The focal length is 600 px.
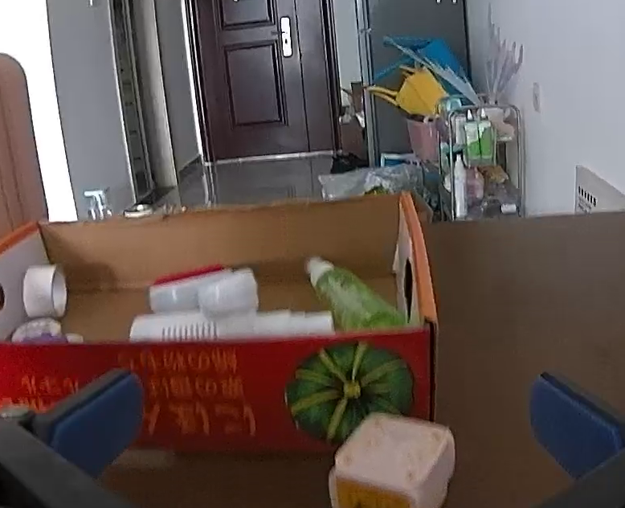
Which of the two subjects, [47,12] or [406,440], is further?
[47,12]

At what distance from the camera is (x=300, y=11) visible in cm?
449.1

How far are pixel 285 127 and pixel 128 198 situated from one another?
1.738 m

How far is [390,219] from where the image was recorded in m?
0.470

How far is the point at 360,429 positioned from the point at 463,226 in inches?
14.70

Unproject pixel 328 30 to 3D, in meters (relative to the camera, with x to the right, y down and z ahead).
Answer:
(0.121, -1.774, 4.527)

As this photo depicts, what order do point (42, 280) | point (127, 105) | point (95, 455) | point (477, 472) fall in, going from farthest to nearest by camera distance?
point (127, 105)
point (42, 280)
point (477, 472)
point (95, 455)

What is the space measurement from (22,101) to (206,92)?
439.2 cm

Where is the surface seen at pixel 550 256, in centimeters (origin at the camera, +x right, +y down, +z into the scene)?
(20.7, 0.3, 49.4)

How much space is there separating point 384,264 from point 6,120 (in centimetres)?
40.5

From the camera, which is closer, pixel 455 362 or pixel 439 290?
pixel 455 362

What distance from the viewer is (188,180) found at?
4.507m

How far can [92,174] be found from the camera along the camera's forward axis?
9.995ft

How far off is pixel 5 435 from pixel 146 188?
396.1 centimetres

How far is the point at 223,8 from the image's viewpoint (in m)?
4.527

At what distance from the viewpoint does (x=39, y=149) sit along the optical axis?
2.718m

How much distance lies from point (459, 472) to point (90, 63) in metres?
3.225

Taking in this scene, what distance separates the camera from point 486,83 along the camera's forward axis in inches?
97.50

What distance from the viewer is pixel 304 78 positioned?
467.3cm

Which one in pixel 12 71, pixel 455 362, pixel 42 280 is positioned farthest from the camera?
pixel 12 71

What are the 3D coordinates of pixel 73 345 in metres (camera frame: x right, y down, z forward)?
(-0.116, 0.044, 0.272)

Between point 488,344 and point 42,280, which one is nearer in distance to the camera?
point 488,344

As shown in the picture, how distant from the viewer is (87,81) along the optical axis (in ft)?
9.714
